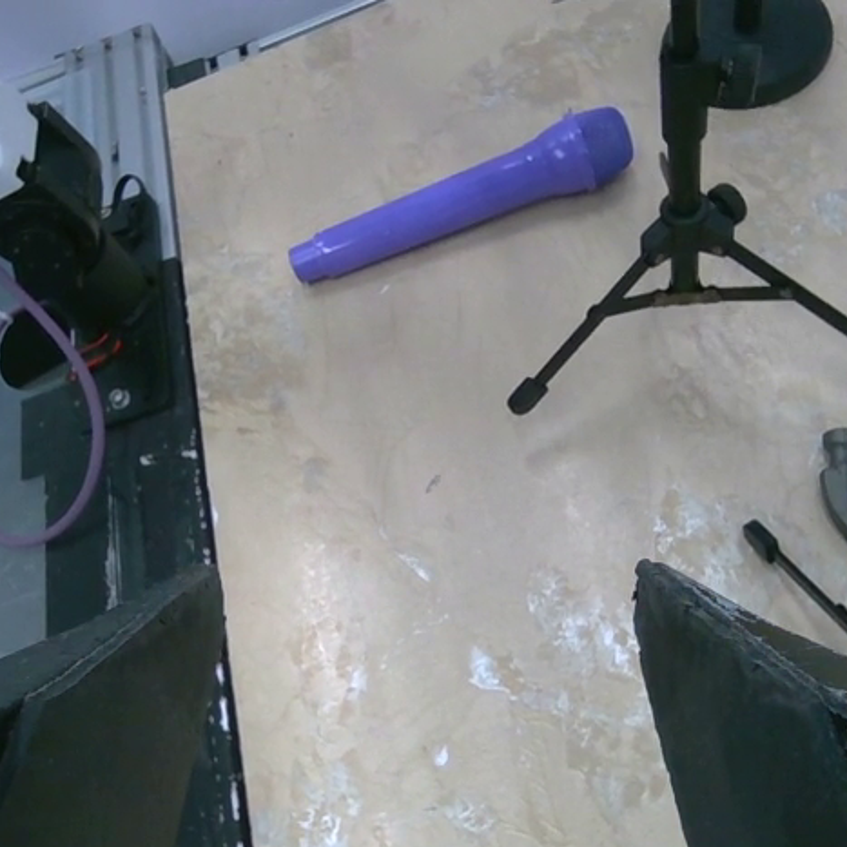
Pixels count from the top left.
**Question:** For someone behind the camera facing the same way, is the purple microphone on their left-hand side?
**Answer:** no

**Question:** Measured horizontally, which side edge of the photo is a longer distance from the purple microphone: left or right?
**Answer:** left

